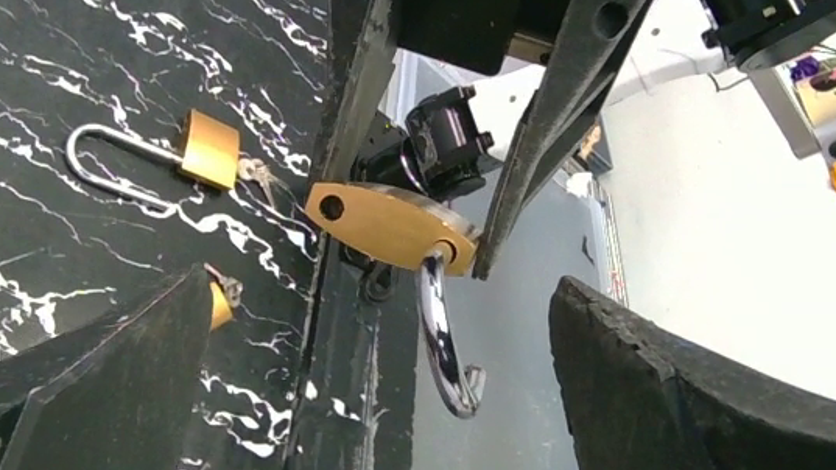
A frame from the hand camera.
depth of the brass padlock seen at (204, 159)
In cm, please. Use a full sentence.
The distance between the camera and the brass padlock seen at (204, 159) comes out to 52.0 cm.
